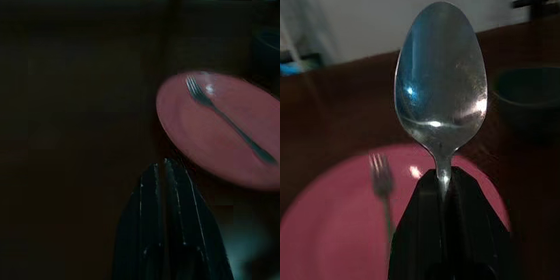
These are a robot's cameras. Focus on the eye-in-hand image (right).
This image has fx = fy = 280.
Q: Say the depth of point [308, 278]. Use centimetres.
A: 21.3 centimetres, roughly.
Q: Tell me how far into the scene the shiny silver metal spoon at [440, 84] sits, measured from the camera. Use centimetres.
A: Its depth is about 12.3 centimetres.
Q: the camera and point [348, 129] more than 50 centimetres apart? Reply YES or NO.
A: NO
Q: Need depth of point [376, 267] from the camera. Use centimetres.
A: Somewhere near 22.0 centimetres.
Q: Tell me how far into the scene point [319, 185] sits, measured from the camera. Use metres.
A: It's 0.271 metres away.
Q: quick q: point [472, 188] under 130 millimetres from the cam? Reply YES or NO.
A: YES
